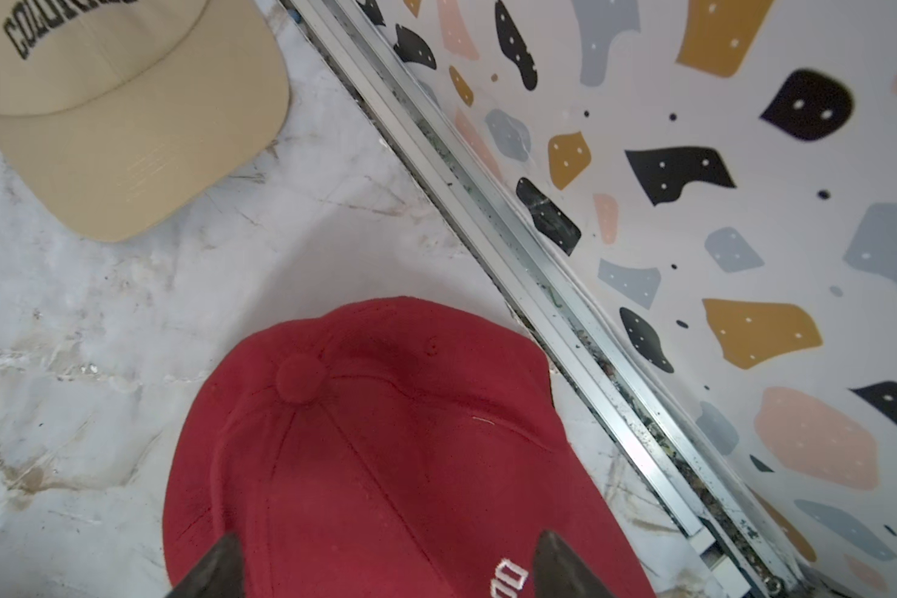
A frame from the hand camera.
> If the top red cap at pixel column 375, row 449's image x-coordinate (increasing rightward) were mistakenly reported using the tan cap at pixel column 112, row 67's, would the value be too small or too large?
too small
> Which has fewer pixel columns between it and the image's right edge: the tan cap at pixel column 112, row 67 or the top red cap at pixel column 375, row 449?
the top red cap
